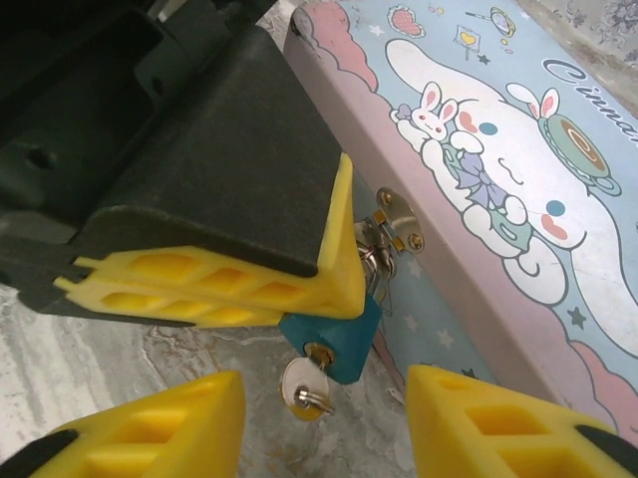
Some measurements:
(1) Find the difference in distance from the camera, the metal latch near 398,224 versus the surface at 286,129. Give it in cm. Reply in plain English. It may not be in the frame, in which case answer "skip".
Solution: Around 4.1 centimetres, I think.
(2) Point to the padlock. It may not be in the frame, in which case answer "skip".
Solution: 334,334
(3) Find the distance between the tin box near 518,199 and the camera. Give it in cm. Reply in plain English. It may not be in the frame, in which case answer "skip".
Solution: I'd estimate 12.1 centimetres.
